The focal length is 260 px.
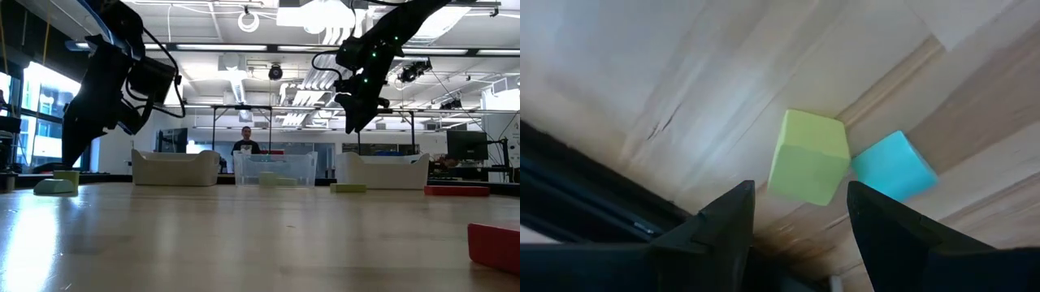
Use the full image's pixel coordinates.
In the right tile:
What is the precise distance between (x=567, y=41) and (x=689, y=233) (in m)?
0.113

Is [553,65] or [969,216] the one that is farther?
[969,216]

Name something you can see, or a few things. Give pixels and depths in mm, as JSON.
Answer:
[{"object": "yellow-green cube", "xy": [808, 157], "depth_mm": 104}, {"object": "teal cube", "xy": [896, 164], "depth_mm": 124}]

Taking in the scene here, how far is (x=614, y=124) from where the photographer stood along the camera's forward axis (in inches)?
5.52

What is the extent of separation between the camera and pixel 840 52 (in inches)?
4.21

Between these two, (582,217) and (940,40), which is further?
(582,217)

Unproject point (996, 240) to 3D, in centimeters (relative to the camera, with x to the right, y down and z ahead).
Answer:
(13.6, 5.9, 16.5)

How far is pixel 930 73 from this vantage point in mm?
108

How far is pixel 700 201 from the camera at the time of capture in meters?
0.169

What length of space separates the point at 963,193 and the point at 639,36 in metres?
0.180

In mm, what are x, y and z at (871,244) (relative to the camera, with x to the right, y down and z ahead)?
(29, 32, 86)

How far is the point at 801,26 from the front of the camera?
0.337 ft

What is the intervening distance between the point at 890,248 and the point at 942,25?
0.083 meters

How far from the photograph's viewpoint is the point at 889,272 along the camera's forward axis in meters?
0.076

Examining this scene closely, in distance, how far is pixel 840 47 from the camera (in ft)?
0.347

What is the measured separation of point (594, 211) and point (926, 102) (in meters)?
0.196

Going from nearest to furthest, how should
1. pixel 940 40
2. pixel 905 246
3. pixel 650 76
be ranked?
pixel 905 246 → pixel 940 40 → pixel 650 76

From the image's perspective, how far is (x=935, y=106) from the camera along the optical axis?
0.117 metres
